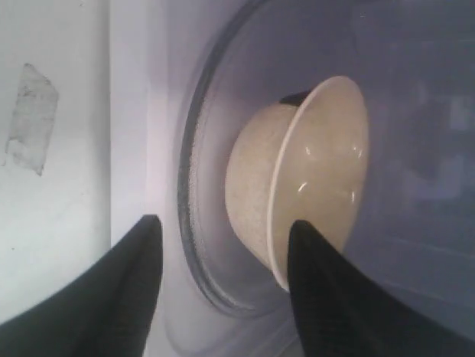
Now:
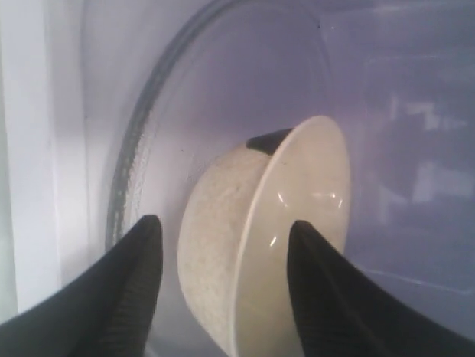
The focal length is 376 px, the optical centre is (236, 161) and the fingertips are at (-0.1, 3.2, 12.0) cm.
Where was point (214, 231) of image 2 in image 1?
[254, 167]
